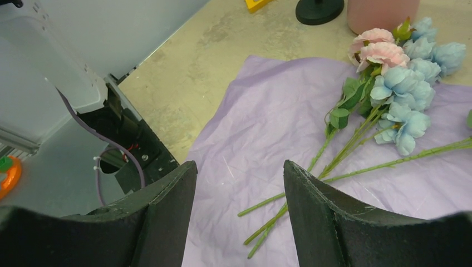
Moving the big pink rose near (384, 54) away from the photo's centre by pulling: which side is the puller on, left or right?
Answer:
right
Taking the gripper as zero, is the pale-blue flower near (405, 122)'s sideways error toward the camera's left or right?
Answer:
right
